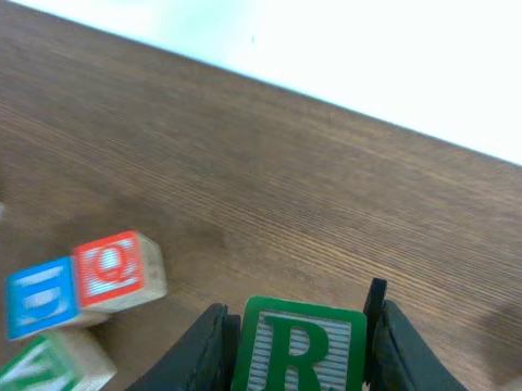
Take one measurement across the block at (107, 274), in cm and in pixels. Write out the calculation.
Physical size ≈ 4.1 cm
Edge pixels: (76, 281), (162, 262)
Apparent size = √((162 - 76)² + (281 - 262)²) = 88 px
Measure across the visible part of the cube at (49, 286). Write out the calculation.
Physical size ≈ 3.0 cm
Edge pixels: (45, 263), (57, 326)
Apparent size = √((57 - 45)² + (326 - 263)²) = 64 px
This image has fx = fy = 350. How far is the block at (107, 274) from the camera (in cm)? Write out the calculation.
Distance from the camera = focal length · physical size / apparent size = 350 · 4.1 / 88 = 16.3 cm
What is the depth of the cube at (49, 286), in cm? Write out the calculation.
Distance from the camera = focal length · physical size / apparent size = 350 · 3.0 / 64 = 16.4 cm
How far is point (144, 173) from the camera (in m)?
0.22
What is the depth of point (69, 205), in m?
0.21
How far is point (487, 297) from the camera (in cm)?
18.1
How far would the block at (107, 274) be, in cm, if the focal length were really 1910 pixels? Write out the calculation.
Distance from the camera = focal length · physical size / apparent size = 1910 · 4.1 / 88 = 89.0 cm
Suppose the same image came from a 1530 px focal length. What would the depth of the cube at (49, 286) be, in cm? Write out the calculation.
Distance from the camera = focal length · physical size / apparent size = 1530 · 3.0 / 64 = 71.7 cm
